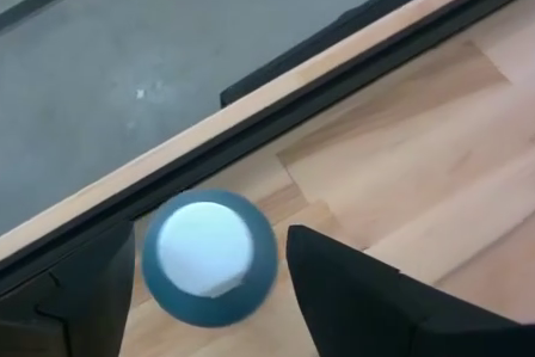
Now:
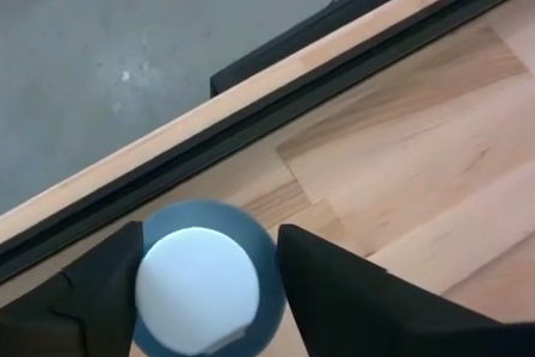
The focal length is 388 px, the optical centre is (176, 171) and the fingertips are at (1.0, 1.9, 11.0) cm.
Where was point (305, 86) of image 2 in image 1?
[299, 99]
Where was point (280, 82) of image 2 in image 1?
[276, 97]
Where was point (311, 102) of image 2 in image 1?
[306, 113]
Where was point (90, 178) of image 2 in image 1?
[101, 189]
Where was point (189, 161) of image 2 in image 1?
[195, 169]
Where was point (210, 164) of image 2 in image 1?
[215, 171]
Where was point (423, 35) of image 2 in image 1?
[407, 50]
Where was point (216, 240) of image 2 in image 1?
[219, 213]
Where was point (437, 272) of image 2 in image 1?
[429, 264]
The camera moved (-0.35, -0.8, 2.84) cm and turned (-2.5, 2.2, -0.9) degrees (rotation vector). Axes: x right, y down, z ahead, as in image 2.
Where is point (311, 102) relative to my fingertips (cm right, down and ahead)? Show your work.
Match in image 1: (306, 113)
Lens distortion: small
With the camera's turn undone = (306, 113) rotated by (2.5, -2.2, 0.9) degrees = (292, 98)
Disparity in x = 292 - 311 = -19 px
Pixels from centre = 292 - 176 = 116 px
Depth = (focal length * move right - pixels from centre * move ahead) / disparity = (388 * (-0.35) - 116 * 2.84) / (-19) = (-135.8 - 329.44) / (-19) = -465.24 / (-19) = 24.5 cm
Right of the camera = (x - centre x) * depth / focal length = (311 - 176) * 24.5 / 388 = 8.5 cm
Down from the camera = (y - centre y) * depth / focal length = (102 - 171) * 24.5 / 388 = -4.4 cm
From the fingertips = (right, down, depth) - fingertips = (8.5, -4.4, 24.5) - (1.0, 1.9, 11.0) = (7.5, -6.3, 13.5) cm
Is that point where the fingertips would close? no
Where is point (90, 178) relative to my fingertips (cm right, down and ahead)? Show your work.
Match in image 1: (101, 189)
Lens distortion: small
With the camera's turn undone = (101, 189) rotated by (2.5, -2.2, 0.9) degrees = (85, 171)
Disparity in y = 171 - 178 = -7 px, too small to triangulate
Depth by eye ~ 25.0 cm
Right of the camera = (x - centre x) * depth / focal length = (90 - 176) * 25.0 / 388 = -5.5 cm
Down from the camera = (y - centre y) * depth / focal length = (178 - 171) * 25.0 / 388 = 0.5 cm
From the fingertips = (right, down, depth) - fingertips = (-5.5, 0.5, 25.0) - (1.0, 1.9, 11.0) = (-6.5, -1.4, 14.0) cm
Is that point where the fingertips would close? no
